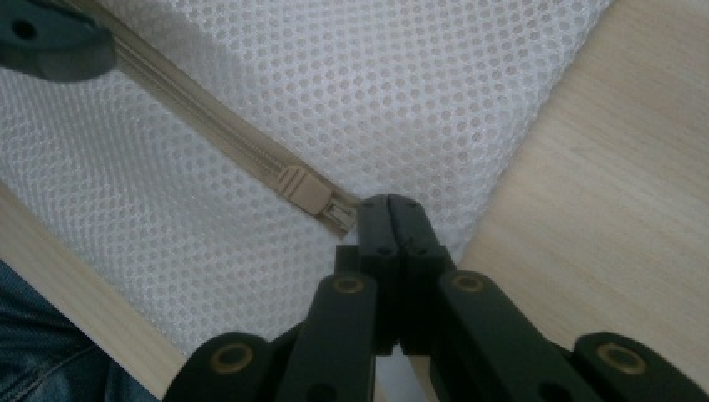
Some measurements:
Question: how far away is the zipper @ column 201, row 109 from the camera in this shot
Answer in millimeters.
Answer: About 125 mm.

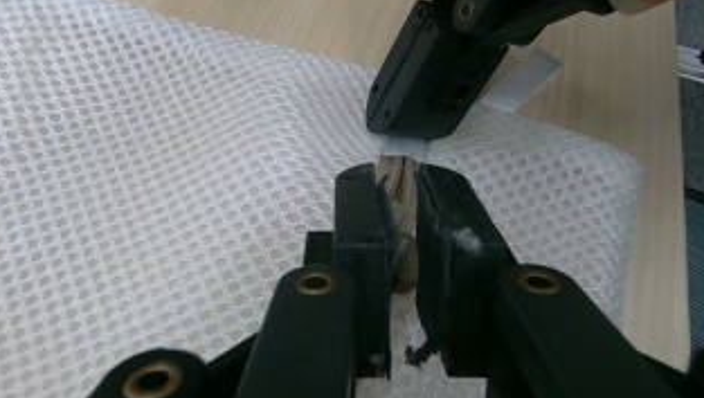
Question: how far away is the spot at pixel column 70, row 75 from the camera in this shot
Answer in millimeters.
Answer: About 151 mm.

